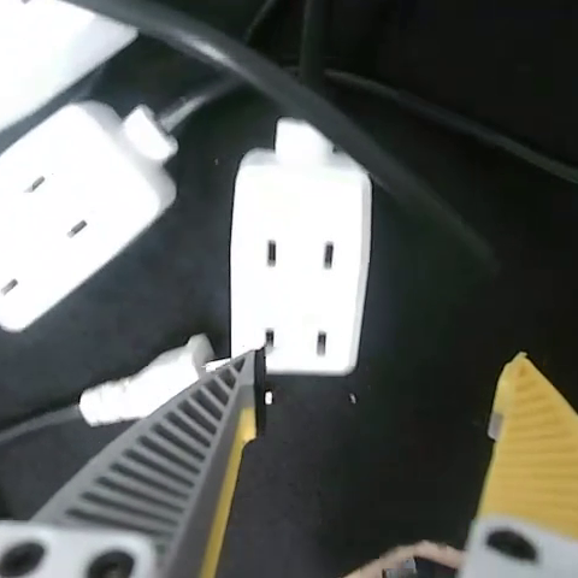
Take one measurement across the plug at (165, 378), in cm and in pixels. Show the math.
Physical span ≈ 4.0 cm
Edges: (84, 419), (212, 355)
Span in pixels = √((212 − 84)² + (419 − 355)²) = 143 px
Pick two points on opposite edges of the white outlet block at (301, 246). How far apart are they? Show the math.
Physical span ≈ 2.9 cm
Edges: (231, 244), (369, 249)
Span in pixels = √((369 − 231)² + (249 − 244)²) = 138 px
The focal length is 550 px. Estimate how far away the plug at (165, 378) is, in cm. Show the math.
Depth = focal length × physical span ÷ span in pixels = 550 × 4.0 ÷ 143 = 15.4 cm
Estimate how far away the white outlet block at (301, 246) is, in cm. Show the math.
Depth = focal length × physical span ÷ span in pixels = 550 × 2.9 ÷ 138 = 11.6 cm
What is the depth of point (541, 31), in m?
0.118
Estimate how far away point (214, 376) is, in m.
0.117
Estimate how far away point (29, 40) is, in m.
0.102
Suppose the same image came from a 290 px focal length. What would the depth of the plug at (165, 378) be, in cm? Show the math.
Depth = focal length × physical span ÷ span in pixels = 290 × 4.0 ÷ 143 = 8.1 cm
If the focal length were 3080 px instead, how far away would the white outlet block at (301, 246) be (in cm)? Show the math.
Depth = focal length × physical span ÷ span in pixels = 3080 × 2.9 ÷ 138 = 64.7 cm
